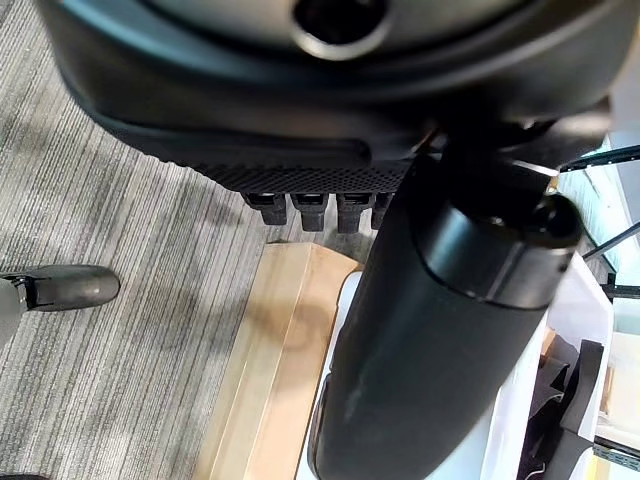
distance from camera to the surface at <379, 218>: 17.3 cm
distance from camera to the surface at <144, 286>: 51.2 cm
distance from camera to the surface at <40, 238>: 43.7 cm
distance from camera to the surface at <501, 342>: 6.8 cm
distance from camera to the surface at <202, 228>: 55.7 cm
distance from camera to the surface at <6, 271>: 41.5 cm
